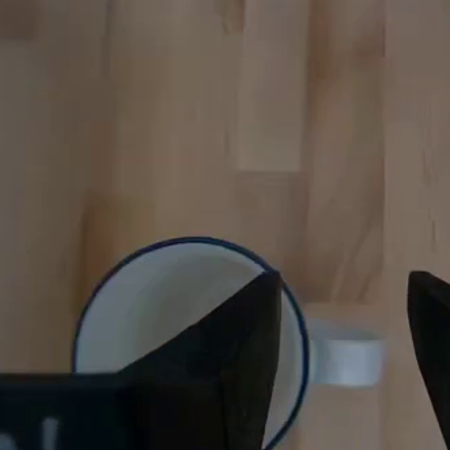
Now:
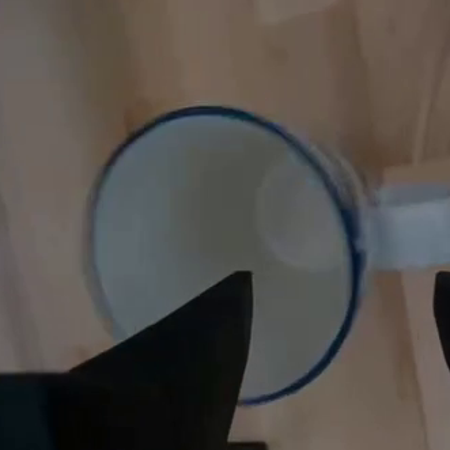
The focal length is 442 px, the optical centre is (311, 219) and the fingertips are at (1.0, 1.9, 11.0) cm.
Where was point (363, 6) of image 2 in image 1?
[316, 181]
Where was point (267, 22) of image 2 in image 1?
[241, 170]
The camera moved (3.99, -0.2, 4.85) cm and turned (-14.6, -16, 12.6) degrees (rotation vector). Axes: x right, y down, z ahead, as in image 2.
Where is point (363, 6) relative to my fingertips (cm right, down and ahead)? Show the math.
Match in image 1: (316, 181)
Lens distortion: small
Without the rotation = (316, 181) rotated by (14.6, 16, -12.6) degrees = (424, 44)
Disparity in x = 424 - 363 = 61 px
Pixels from centre = 424 - 311 = 113 px
Depth = (focal length * move right - pixels from centre * move ahead) / disparity = (442 * 3.99 - 113 * 4.85) / 61 = (1763.58 - 548.05) / 61 = 1215.53 / 61 = 19.9 cm
Right of the camera = (x - centre x) * depth / focal length = (363 - 311) * 19.9 / 442 = 2.3 cm
Down from the camera = (y - centre y) * depth / focal length = (6 - 219) * 19.9 / 442 = -9.6 cm
From the fingertips = (right, down, depth) - fingertips = (2.3, -9.6, 19.9) - (1.0, 1.9, 11.0) = (1.3, -11.5, 8.9) cm
Is that point where the fingertips would close? no
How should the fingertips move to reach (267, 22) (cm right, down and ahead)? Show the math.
Match in image 1: (241, 170)
Lens distortion: small
Without the rotation = (241, 170) rotated by (14.6, 16, -12.6) degrees = (342, 55)
Disparity in x = 342 - 267 = 75 px
Pixels from centre = 342 - 311 = 31 px
Depth = (focal length * move right - pixels from centre * move ahead) / disparity = (442 * 3.99 - 31 * 4.85) / 75 = (1763.58 - 150.35) / 75 = 1613.23 / 75 = 21.5 cm
Right of the camera = (x - centre x) * depth / focal length = (267 - 311) * 21.5 / 442 = -2.1 cm
Down from the camera = (y - centre y) * depth / focal length = (22 - 219) * 21.5 / 442 = -9.6 cm
From the fingertips = (right, down, depth) - fingertips = (-2.1, -9.6, 21.5) - (1.0, 1.9, 11.0) = (-3.1, -11.5, 10.5) cm
Is that point where the fingertips would close? no
